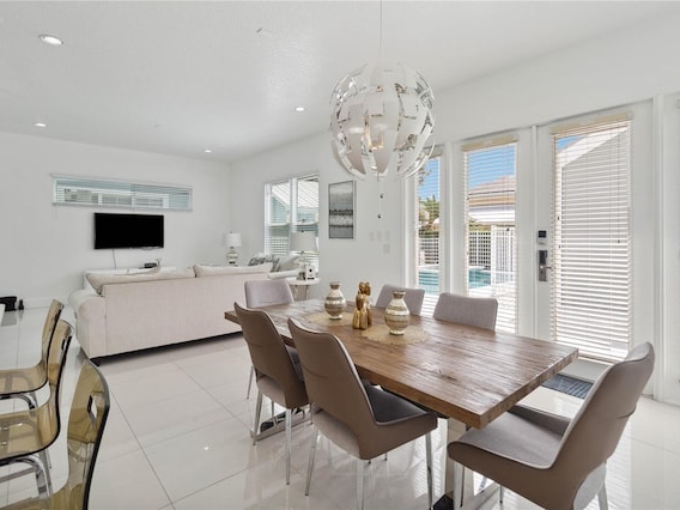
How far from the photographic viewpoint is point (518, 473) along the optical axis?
1166mm

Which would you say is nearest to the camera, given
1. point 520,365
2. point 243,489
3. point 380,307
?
point 520,365

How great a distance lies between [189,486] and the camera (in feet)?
5.93

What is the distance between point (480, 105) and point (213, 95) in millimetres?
2895

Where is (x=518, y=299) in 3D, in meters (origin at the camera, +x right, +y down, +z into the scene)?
(1.67, 0.42, 3.45)

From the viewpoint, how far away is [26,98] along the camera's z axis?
14.0 feet

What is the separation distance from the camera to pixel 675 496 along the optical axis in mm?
1716

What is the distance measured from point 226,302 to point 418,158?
2931 mm

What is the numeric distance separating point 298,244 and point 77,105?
3234 millimetres

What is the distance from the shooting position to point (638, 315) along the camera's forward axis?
9.18 ft

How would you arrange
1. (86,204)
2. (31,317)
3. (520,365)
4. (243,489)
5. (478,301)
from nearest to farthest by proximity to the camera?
(520,365), (243,489), (478,301), (31,317), (86,204)

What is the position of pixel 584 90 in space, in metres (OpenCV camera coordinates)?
(2.00, -1.34, 3.01)

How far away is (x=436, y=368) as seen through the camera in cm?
145

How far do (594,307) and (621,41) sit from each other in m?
2.07

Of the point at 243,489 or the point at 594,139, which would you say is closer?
the point at 243,489

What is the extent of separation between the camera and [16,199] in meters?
5.83

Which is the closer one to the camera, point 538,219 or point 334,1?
point 334,1

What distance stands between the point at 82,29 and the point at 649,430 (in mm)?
4881

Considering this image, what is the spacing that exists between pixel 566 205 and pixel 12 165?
301 inches

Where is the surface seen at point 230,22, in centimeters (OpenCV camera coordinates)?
(-82, -174, 275)

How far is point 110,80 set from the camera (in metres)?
3.78

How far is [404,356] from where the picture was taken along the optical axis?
5.21 feet
